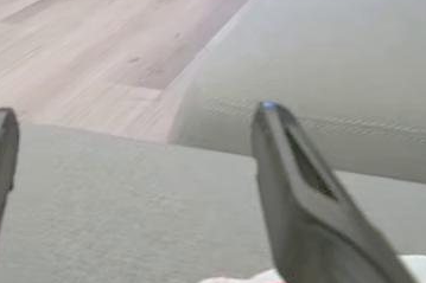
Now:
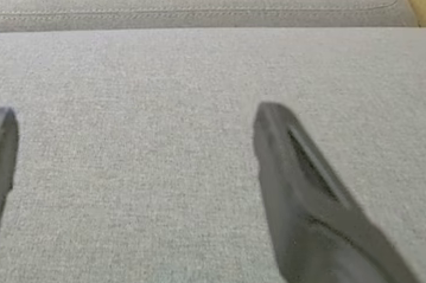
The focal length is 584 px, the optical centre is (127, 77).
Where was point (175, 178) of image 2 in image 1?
out of view
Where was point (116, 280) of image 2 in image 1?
out of view
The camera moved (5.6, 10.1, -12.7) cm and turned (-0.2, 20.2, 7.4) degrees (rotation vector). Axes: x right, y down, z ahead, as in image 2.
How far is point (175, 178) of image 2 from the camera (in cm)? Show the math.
Match in image 1: out of view, so can't triangulate
Depth ≈ 29.4 cm
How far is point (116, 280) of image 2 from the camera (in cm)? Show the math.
Match in image 1: out of view, so can't triangulate
Depth ≈ 24.0 cm
